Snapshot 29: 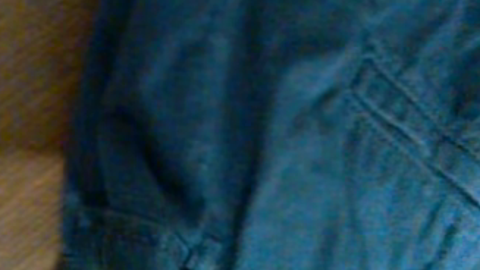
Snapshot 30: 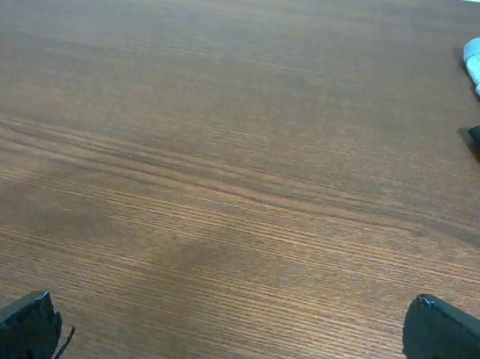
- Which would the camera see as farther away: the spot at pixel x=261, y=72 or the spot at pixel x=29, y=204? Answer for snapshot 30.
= spot at pixel x=261, y=72
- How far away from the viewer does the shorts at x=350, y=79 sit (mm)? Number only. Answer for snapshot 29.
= 138
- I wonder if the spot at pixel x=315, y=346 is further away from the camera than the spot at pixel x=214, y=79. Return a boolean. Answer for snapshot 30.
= False
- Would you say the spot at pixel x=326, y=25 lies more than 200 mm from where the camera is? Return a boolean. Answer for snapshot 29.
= False
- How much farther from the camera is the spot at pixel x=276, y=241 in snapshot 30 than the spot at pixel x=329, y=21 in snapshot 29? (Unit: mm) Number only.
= 125
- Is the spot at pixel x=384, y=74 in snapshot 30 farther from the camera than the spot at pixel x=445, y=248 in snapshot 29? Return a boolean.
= True
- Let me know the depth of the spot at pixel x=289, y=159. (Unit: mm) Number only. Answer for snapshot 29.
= 131
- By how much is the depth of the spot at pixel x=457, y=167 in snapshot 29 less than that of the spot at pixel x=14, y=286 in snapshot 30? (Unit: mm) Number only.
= 57
